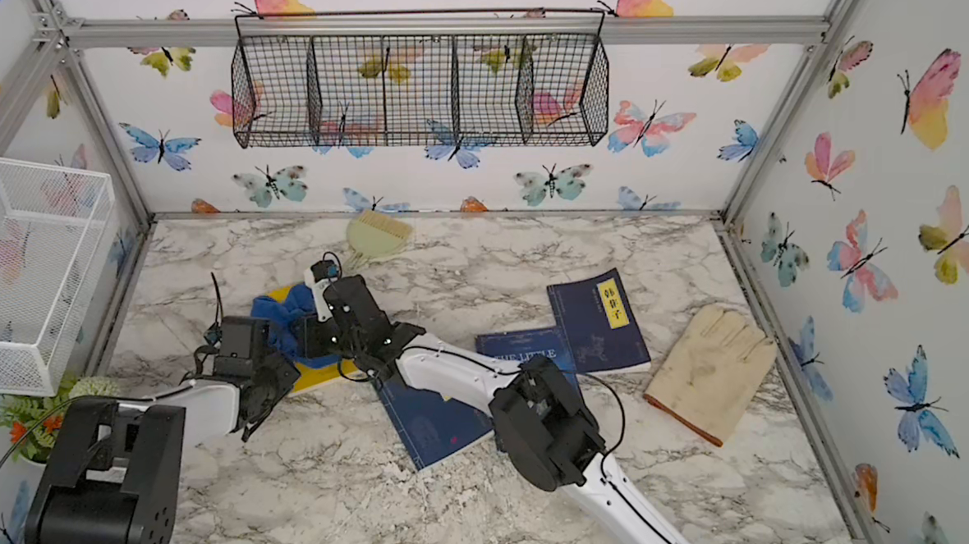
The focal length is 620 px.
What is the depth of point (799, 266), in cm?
107.3
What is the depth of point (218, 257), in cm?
117.3
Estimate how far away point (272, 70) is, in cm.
98.7
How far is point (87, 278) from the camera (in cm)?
71.9
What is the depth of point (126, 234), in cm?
123.1
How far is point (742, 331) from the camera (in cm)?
105.0
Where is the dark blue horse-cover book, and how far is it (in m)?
(594, 316), 1.069 m
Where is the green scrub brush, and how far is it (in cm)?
(372, 235), 120.3 cm
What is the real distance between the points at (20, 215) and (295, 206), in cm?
53.1
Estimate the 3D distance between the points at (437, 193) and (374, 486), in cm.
59.3
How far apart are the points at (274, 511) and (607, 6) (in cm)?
89.6
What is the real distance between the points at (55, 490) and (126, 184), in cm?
82.1
